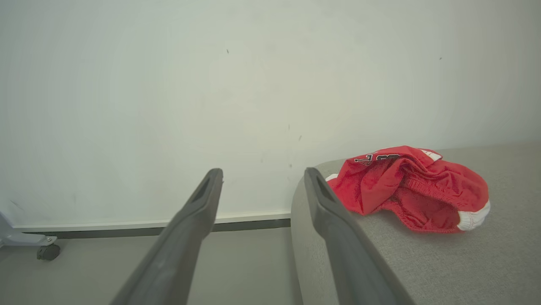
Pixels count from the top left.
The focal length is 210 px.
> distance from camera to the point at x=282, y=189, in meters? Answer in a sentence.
The estimated depth of the point at x=282, y=189 from the camera is 0.692 meters.
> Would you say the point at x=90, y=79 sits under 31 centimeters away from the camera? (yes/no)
no
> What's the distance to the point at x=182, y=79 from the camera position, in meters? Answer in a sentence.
Relative to the camera, the point at x=182, y=79 sits at a depth of 0.537 meters.
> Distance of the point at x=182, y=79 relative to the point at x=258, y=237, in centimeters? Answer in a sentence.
The actual distance between the point at x=258, y=237 and the point at x=182, y=79 is close to 55.5 centimeters.
